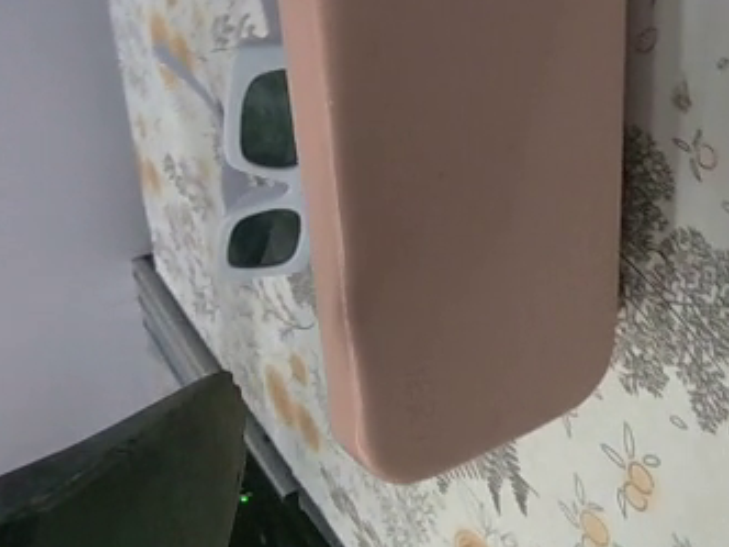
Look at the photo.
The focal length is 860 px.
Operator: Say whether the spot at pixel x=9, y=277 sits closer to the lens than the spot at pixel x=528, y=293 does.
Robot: No.
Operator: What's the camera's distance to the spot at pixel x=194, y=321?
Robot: Roughly 680 millimetres.
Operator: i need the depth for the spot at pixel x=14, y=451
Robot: Roughly 889 millimetres.
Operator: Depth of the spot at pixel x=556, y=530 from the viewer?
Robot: Roughly 283 millimetres.
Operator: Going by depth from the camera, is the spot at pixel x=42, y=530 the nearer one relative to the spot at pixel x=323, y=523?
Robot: Yes.
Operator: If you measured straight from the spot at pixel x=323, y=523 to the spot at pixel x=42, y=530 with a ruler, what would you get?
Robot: Roughly 464 millimetres.
